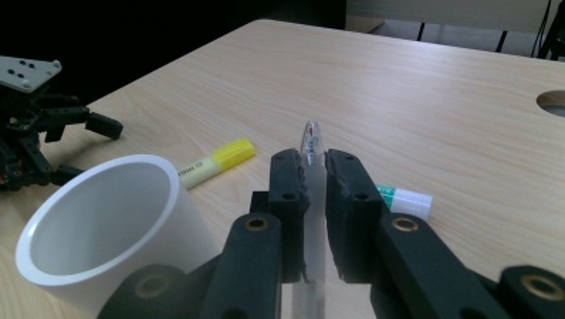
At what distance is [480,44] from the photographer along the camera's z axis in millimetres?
1726

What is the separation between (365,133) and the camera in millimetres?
318

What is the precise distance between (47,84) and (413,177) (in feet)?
1.170

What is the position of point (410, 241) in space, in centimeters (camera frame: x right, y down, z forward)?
(2.6, 1.7, 6.3)

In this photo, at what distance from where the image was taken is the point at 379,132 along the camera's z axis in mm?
315

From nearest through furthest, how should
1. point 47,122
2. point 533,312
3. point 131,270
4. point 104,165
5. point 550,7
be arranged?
point 533,312 < point 131,270 < point 104,165 < point 47,122 < point 550,7

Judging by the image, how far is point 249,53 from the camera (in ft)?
1.746

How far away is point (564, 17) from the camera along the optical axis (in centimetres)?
87.8

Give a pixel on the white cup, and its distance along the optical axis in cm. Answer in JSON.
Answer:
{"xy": [105, 221], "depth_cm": 20.5}

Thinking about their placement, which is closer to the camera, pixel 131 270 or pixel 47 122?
pixel 131 270

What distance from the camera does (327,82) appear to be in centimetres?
40.8

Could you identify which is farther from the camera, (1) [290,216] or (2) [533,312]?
(1) [290,216]

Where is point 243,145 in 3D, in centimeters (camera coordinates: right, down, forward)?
(-4.0, -1.5, 31.7)

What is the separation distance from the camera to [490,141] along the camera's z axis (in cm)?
27.8

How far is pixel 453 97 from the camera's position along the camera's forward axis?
0.336 m

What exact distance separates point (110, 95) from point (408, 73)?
46.2cm

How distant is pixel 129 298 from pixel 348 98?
350mm

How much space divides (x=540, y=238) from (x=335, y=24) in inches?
53.94
